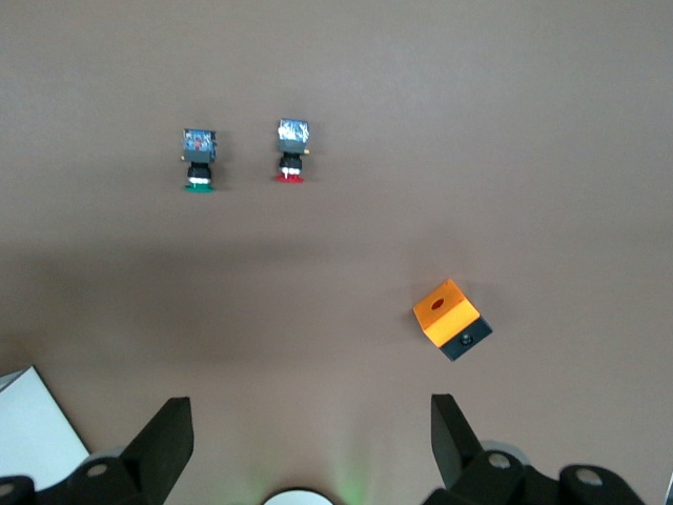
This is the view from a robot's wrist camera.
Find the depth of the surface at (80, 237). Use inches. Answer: 22.2 in.
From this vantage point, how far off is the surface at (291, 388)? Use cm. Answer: 65.3 cm.
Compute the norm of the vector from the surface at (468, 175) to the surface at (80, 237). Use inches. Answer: 21.4 in.
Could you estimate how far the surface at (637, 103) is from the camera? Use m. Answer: 0.527 m.
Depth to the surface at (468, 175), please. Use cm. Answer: 55.2 cm.
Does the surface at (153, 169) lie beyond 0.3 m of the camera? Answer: Yes.
